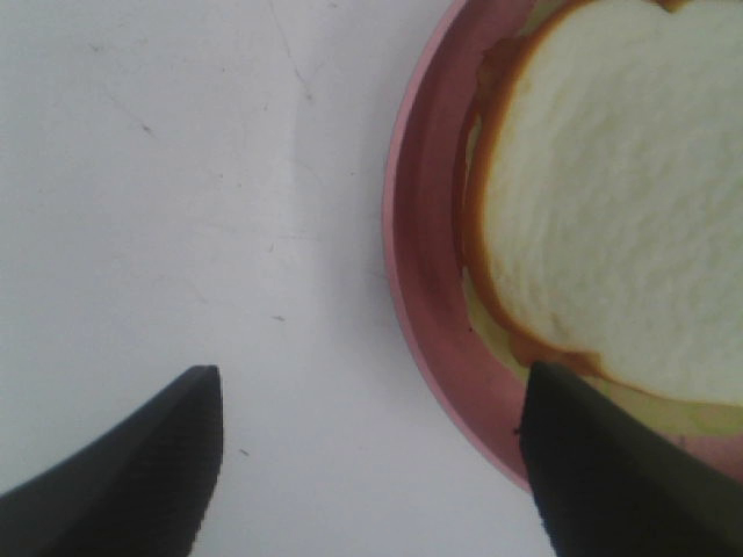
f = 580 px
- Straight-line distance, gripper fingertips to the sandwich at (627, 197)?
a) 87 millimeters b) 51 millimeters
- a
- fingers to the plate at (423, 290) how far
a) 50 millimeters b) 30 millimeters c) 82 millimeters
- c
